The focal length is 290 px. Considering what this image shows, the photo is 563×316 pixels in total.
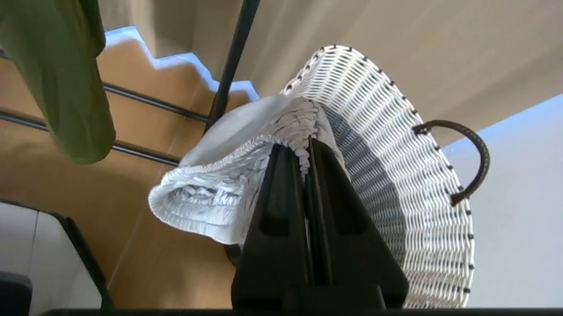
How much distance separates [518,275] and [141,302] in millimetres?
880

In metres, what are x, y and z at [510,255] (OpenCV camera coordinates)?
(0.561, 0.236, 0.696)

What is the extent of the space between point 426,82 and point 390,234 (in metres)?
0.418

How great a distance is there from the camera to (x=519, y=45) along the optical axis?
586 mm

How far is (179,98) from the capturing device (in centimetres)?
83.4

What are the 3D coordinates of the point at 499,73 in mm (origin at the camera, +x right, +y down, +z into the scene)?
(501, -200, 654)

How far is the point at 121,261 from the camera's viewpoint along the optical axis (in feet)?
2.147

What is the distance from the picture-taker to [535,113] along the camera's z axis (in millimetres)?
717

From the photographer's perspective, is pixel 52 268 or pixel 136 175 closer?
pixel 52 268

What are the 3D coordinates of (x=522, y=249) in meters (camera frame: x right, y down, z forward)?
(0.576, 0.216, 0.681)

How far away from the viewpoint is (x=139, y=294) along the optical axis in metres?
0.646

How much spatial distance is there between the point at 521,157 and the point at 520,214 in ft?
0.485

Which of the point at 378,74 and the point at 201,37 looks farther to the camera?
the point at 201,37

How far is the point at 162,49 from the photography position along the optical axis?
0.835m

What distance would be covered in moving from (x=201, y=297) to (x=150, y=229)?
0.677 ft

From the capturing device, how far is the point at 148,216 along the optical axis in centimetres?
70.3

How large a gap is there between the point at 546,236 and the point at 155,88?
1.059 meters

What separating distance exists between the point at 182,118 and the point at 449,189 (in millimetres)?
678

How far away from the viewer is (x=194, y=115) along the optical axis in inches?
32.37

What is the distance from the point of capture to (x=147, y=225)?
0.693 meters

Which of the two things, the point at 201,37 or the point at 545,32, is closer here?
the point at 545,32
